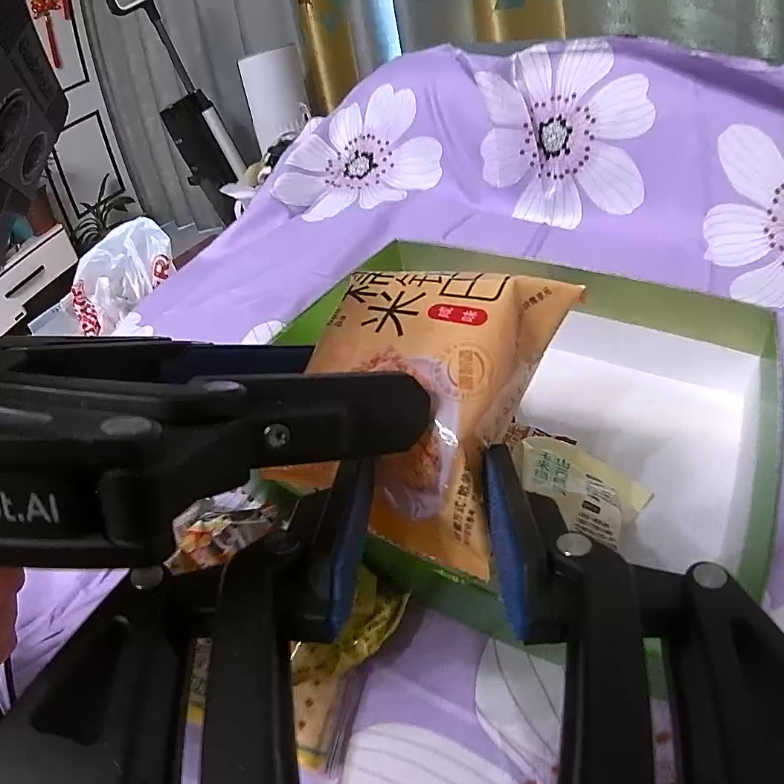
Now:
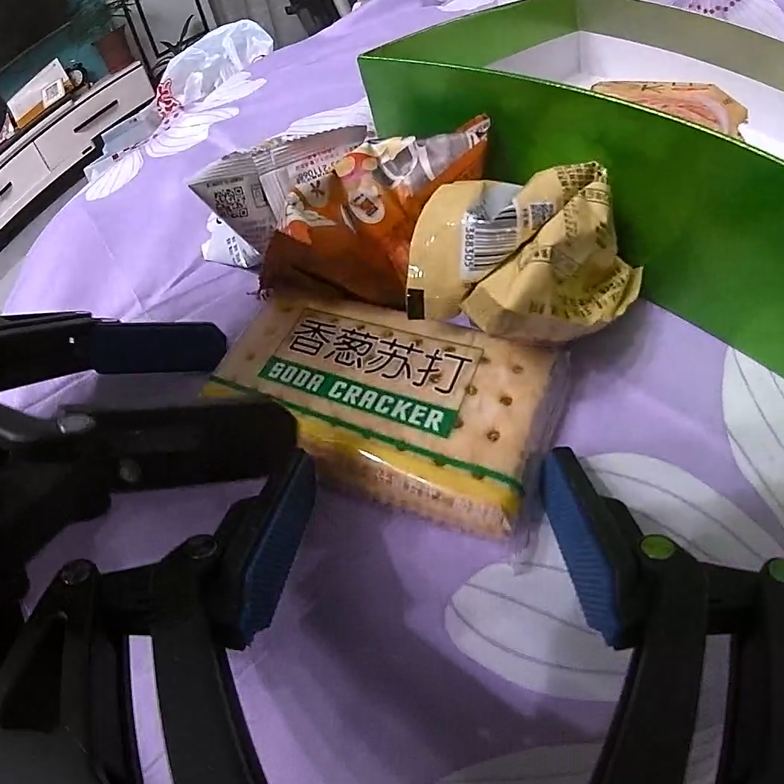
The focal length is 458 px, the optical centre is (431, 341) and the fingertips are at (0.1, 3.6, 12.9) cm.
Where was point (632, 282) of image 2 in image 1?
[395, 613]
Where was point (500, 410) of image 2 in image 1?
[305, 708]
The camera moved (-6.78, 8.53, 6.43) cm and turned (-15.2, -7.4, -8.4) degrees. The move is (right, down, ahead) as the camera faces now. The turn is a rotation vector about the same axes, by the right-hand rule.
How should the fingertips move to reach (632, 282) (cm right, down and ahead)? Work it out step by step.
Same point in image 1: (395, 613)
Lens distortion: too large to triangulate
Estimated depth ≈ 13.3 cm
Right of the camera ≈ 6.3 cm
Down from the camera ≈ -1.9 cm
From the fingertips = (right, down, depth) - fingertips = (6.3, -1.9, 13.3) - (0.1, 3.6, 12.9) = (6.2, -5.5, 0.4) cm
Between the fingers? no
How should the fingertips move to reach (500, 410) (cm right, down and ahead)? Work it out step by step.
Same point in image 1: (305, 708)
Lens distortion: too large to triangulate
Estimated depth ≈ 11.5 cm
Right of the camera = (x - centre x) * depth / focal length = (500 - 431) * 11.5 / 458 = 1.7 cm
Down from the camera = (y - centre y) * depth / focal length = (410 - 341) * 11.5 / 458 = 1.7 cm
From the fingertips = (right, down, depth) - fingertips = (1.7, 1.7, 11.5) - (0.1, 3.6, 12.9) = (1.6, -1.9, -1.4) cm
Between the fingers? no
